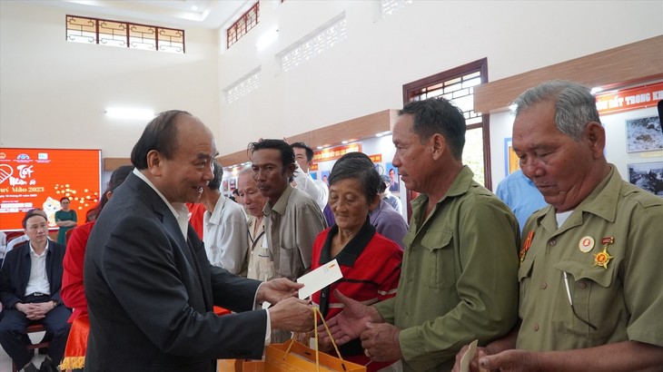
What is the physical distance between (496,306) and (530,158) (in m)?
0.44

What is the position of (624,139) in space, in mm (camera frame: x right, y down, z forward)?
(2107, -336, 3309)

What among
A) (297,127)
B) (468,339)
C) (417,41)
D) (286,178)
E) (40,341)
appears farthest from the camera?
(297,127)

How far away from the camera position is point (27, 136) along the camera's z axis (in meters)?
11.6

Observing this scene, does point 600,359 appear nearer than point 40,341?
Yes

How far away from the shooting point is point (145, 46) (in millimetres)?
13219

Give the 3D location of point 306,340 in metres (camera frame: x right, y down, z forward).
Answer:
(-0.10, 0.60, 1.79)

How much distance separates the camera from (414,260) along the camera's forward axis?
158 centimetres

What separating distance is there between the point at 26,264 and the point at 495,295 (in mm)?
4999

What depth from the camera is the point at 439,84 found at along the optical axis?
5750mm

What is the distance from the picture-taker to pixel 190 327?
53.4 inches

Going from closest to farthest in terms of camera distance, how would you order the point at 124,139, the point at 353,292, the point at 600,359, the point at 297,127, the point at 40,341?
1. the point at 600,359
2. the point at 353,292
3. the point at 40,341
4. the point at 297,127
5. the point at 124,139

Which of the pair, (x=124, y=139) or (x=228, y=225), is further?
(x=124, y=139)

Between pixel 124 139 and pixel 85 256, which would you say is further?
pixel 124 139

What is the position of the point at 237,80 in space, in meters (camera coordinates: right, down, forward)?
(-2.56, -2.89, 12.55)

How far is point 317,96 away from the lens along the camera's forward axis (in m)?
8.67

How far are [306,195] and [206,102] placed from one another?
12008 mm

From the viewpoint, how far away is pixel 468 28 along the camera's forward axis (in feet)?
17.2

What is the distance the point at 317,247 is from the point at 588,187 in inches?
48.9

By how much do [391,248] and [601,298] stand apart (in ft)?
2.99

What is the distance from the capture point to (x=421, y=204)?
5.71ft

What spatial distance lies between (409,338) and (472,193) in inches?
19.5

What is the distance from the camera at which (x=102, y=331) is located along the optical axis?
1425mm
